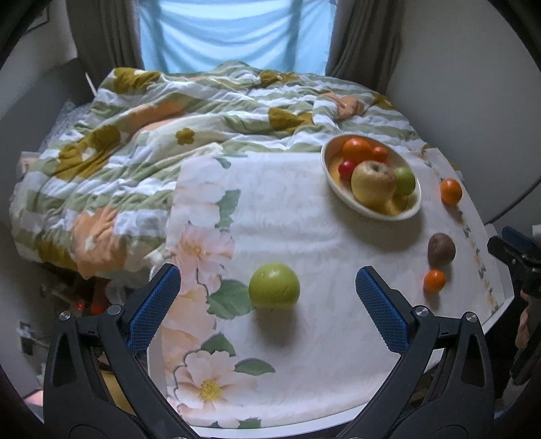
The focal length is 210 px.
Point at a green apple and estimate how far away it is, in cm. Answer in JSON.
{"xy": [274, 286], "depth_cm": 19.1}
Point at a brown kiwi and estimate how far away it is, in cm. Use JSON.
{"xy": [441, 248], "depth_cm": 23.6}
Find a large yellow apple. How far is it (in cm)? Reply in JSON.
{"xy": [373, 184], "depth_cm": 26.3}
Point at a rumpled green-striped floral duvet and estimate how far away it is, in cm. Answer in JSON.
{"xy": [169, 135], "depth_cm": 60.8}
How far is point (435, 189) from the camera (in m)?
0.36
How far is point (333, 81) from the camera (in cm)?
107.7
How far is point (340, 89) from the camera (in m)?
1.01
